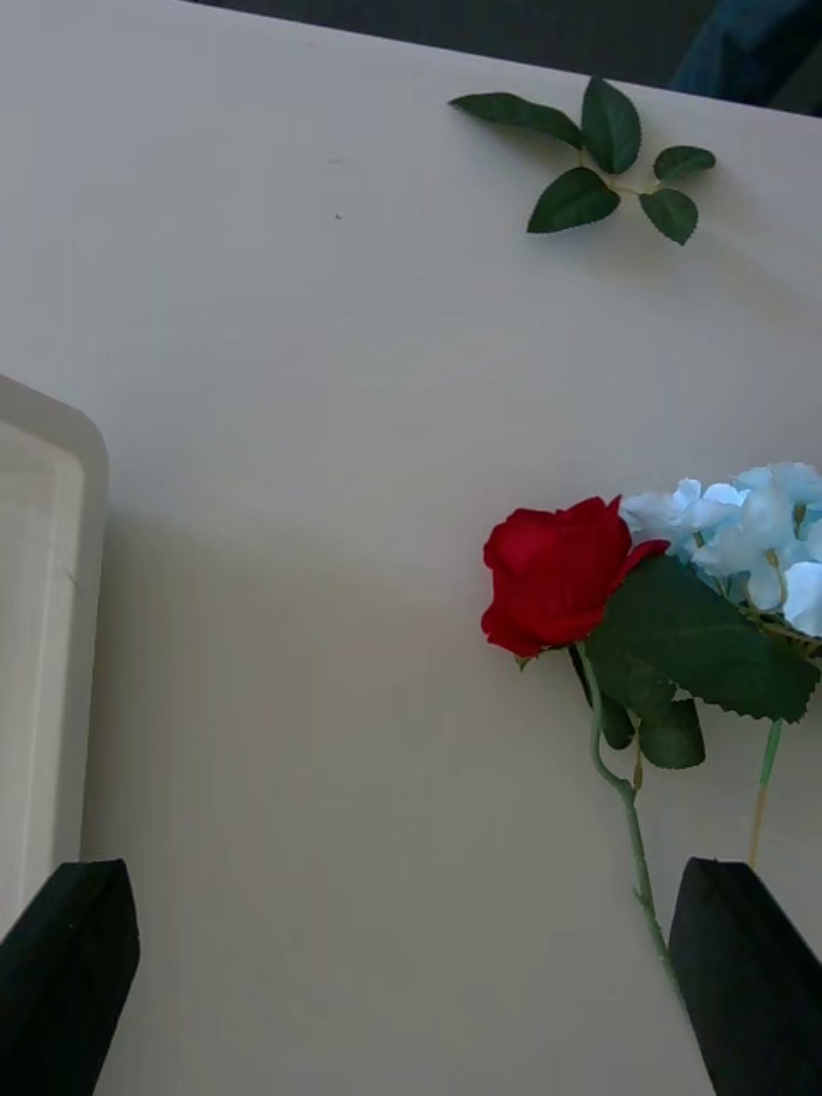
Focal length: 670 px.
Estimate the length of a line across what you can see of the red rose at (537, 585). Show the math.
True size ≈ 9.3 cm
Endpoints: (488, 639), (618, 499)
Size in the image = sqrt((618 - 488)^2 + (639 - 499)^2) = 191 px
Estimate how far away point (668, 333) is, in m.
0.375
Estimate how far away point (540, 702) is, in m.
0.352
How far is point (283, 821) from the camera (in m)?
0.331
